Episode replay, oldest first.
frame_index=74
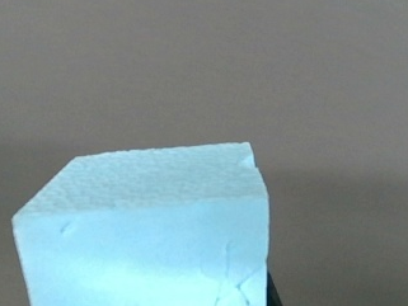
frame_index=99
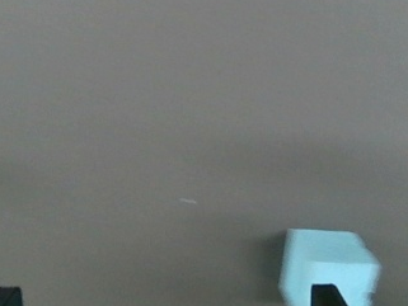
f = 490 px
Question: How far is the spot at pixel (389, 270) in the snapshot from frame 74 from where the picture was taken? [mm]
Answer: Measured from the camera, the spot at pixel (389, 270) in the snapshot from frame 74 is 389 millimetres away.

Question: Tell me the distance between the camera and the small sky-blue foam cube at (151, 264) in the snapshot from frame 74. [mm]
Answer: The camera's distance to the small sky-blue foam cube at (151, 264) in the snapshot from frame 74 comes out to 114 millimetres.

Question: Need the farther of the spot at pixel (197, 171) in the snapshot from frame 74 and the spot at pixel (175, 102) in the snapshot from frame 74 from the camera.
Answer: Given the spot at pixel (197, 171) in the snapshot from frame 74 and the spot at pixel (175, 102) in the snapshot from frame 74, the farther one from the lens is the spot at pixel (175, 102) in the snapshot from frame 74.

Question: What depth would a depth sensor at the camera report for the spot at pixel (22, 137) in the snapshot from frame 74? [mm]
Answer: Judging by eye, the spot at pixel (22, 137) in the snapshot from frame 74 is 355 millimetres from the camera.

